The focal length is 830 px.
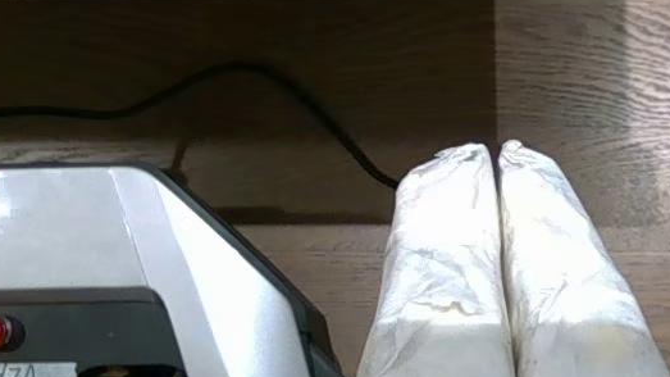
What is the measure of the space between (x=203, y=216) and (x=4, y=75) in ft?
1.37

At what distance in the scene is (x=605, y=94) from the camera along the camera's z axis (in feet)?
2.75

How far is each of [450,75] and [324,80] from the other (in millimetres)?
132

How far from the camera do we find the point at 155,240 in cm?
61.6

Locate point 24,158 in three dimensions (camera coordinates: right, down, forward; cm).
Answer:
(-32.1, -3.1, 90.5)

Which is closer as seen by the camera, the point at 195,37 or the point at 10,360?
the point at 10,360

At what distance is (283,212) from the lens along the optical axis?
862 millimetres

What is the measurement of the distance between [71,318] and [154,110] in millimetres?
323

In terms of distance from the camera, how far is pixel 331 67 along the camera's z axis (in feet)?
2.88

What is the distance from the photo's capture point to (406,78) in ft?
2.85

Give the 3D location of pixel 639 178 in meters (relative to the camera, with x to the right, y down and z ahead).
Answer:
(0.313, -0.010, 0.818)

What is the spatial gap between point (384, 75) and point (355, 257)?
19.3cm

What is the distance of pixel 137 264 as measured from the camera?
617 millimetres

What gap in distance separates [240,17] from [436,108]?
0.23m

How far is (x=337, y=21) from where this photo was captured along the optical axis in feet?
2.90

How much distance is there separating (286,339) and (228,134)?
1.074ft

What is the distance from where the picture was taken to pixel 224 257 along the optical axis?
61.3 cm

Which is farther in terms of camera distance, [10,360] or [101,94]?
[101,94]

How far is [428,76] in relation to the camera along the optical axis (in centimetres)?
86.5

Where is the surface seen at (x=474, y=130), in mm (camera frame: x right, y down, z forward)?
(146, -60, 845)
